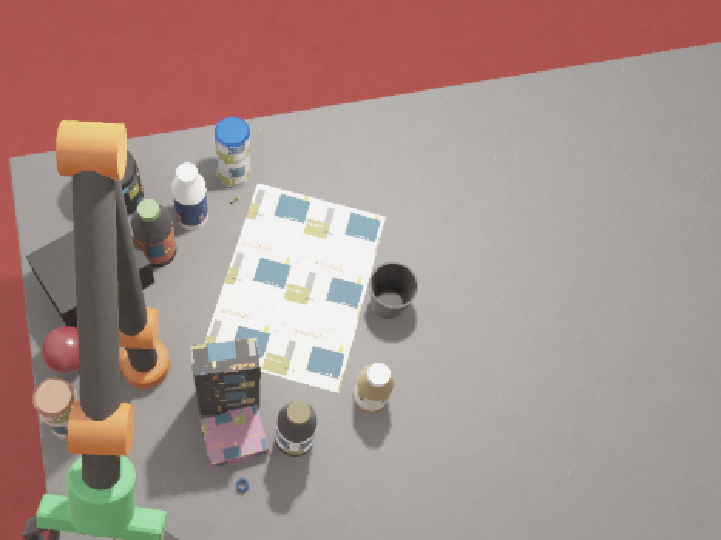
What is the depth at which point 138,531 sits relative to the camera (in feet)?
3.534

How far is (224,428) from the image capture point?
4.569ft

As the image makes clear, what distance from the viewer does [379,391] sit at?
1.368 m

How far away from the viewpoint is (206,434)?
54.59 inches

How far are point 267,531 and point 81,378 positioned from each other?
0.486 meters

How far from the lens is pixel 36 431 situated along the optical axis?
2.060m

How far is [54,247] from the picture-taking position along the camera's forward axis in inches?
55.94

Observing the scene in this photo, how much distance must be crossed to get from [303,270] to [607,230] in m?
0.491

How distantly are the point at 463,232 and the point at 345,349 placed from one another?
0.900 ft

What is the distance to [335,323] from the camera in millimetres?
1498

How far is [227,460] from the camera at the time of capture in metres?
1.376

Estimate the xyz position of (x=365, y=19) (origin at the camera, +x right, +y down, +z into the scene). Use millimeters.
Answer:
(12, -647, 2554)

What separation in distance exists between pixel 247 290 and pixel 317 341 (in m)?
0.132

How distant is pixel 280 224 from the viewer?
1553 mm

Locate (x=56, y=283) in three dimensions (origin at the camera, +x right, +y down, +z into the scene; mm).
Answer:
(-432, 19, 1400)

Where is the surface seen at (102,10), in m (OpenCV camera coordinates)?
(-0.656, -0.662, 2.489)
